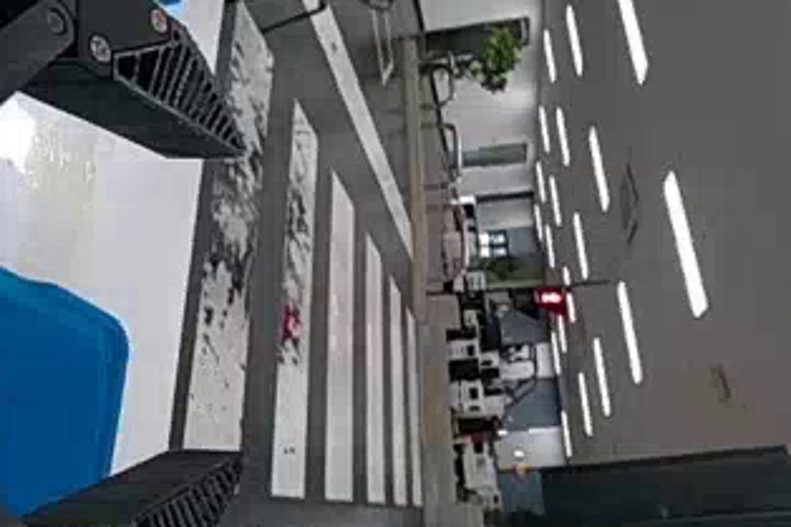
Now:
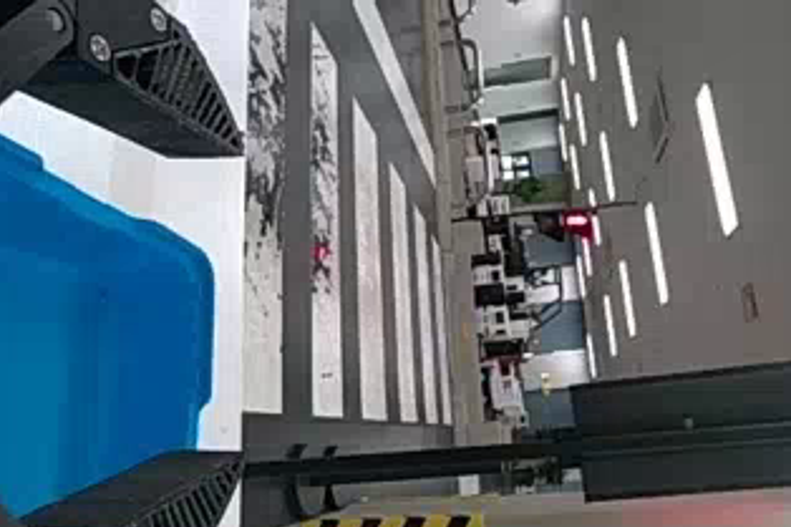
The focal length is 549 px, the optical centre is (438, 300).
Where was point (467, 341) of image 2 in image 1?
[440, 417]
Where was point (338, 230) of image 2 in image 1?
[310, 300]
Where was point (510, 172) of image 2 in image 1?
[486, 249]
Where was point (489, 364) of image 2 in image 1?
[463, 441]
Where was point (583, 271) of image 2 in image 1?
[557, 347]
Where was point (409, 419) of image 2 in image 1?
[376, 500]
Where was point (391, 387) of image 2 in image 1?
[359, 464]
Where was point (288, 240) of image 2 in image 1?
[256, 310]
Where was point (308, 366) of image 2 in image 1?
[269, 441]
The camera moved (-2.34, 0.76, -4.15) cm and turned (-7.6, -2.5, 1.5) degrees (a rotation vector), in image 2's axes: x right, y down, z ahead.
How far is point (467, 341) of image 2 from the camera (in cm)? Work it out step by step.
In image 1: (440, 417)
Lens distortion: small
Corrected for the turn = (440, 417) rotated by (7.6, 2.5, -1.5) degrees = (466, 342)
Disparity in x = 466 - 467 = -1 px, too small to triangulate
Depth ~ 716.7 cm
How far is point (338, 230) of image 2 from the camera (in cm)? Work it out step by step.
In image 1: (310, 300)
Lens distortion: small
Corrected for the turn = (310, 300) rotated by (7.6, 2.5, -1.5) degrees = (333, 230)
Disparity in x = 333 - 338 = -5 px, too small to triangulate
Depth ~ 326.3 cm
